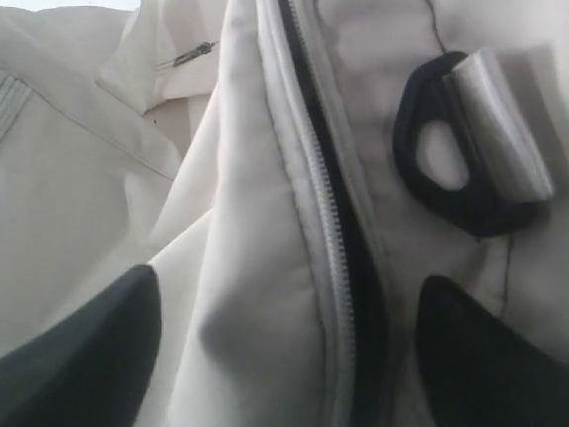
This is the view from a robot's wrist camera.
the grey zipper at (x=4, y=106) L/R: Left.
fingertips to the grey zipper at (x=4, y=106) along approach axis: 178 mm.
